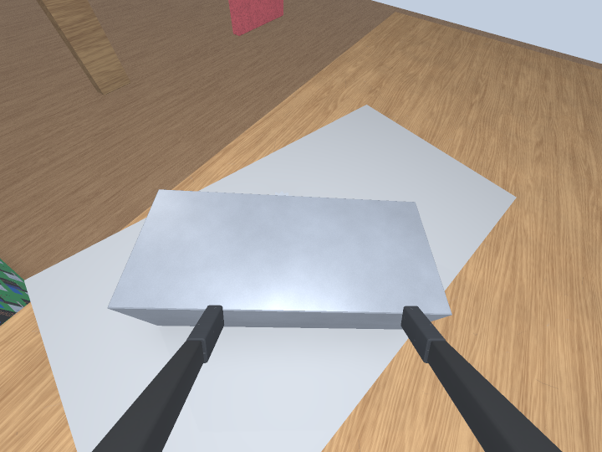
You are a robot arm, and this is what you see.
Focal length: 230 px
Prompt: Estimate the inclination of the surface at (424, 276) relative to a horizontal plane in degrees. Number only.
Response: 0

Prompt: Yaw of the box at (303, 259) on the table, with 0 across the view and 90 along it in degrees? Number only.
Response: 0

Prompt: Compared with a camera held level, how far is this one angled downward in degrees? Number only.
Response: 58

